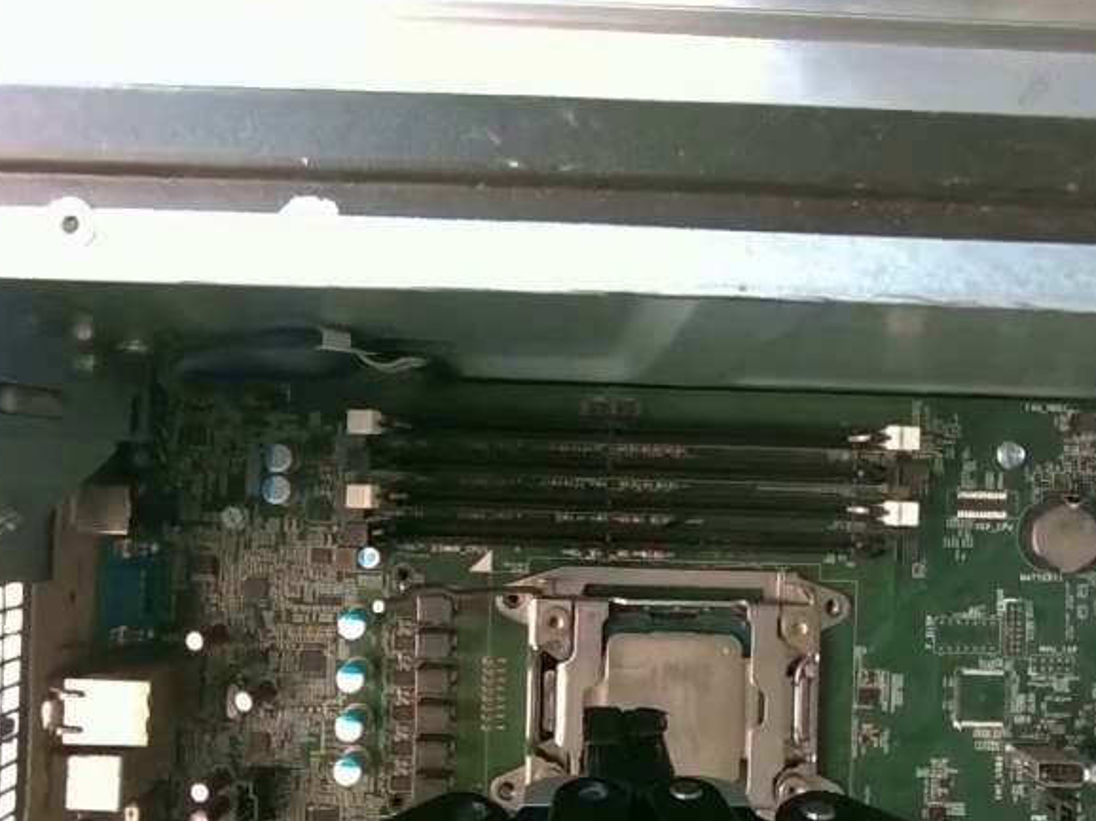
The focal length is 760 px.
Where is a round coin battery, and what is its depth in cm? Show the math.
Position in the image: (1062, 535)
Opposite edges: (1060, 495), (1060, 573)
Span in the image = 573 - 495 = 78 px
Actual span: about 2.2 cm
Depth = focal length * actual span / span in the image = 760 * 2.2 / 78 = 21.4 cm
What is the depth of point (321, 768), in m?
0.22
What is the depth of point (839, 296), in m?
0.07
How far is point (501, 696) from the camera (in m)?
0.22
